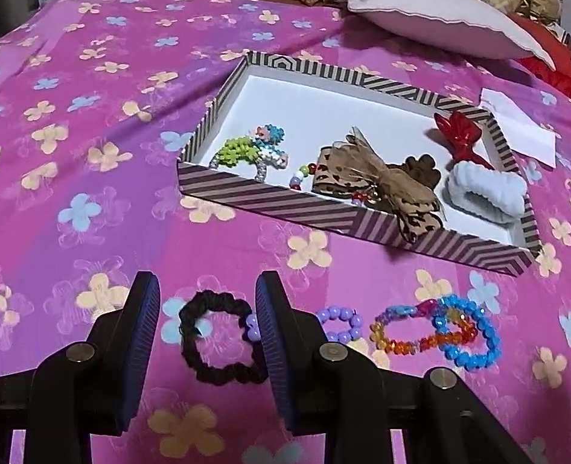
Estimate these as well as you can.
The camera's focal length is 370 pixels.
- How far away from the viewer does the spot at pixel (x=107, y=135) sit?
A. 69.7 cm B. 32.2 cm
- B
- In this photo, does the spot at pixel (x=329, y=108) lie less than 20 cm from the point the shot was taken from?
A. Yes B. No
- B
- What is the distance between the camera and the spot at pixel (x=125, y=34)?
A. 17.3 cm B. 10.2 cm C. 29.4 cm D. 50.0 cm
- D
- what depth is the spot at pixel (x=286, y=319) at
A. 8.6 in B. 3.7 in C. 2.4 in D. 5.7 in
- B
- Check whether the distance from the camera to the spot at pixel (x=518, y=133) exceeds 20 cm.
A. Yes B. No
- A
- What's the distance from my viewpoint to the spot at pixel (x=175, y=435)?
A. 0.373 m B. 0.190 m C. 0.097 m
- B
